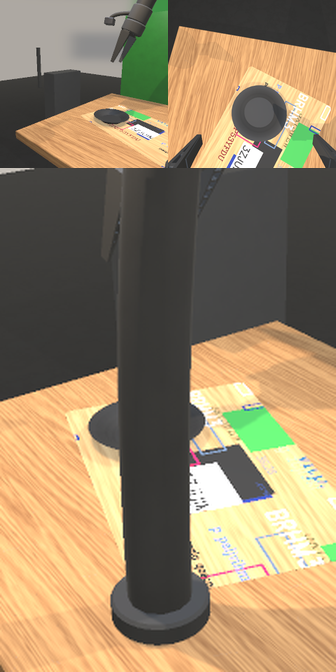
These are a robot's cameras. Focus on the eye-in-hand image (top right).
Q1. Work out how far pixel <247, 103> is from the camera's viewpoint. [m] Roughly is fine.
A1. Pixel <247, 103> sits about 0.37 meters away.

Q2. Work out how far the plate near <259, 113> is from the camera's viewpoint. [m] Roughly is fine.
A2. The plate near <259, 113> sits about 0.36 meters away.

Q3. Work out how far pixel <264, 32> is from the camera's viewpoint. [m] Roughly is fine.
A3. Pixel <264, 32> sits about 1.10 meters away.

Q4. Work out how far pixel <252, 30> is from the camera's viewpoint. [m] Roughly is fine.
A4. Pixel <252, 30> sits about 1.11 meters away.

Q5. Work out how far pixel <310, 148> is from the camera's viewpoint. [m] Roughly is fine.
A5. Pixel <310, 148> sits about 0.34 meters away.

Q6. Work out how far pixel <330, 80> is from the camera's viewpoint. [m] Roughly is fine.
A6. Pixel <330, 80> sits about 0.36 meters away.

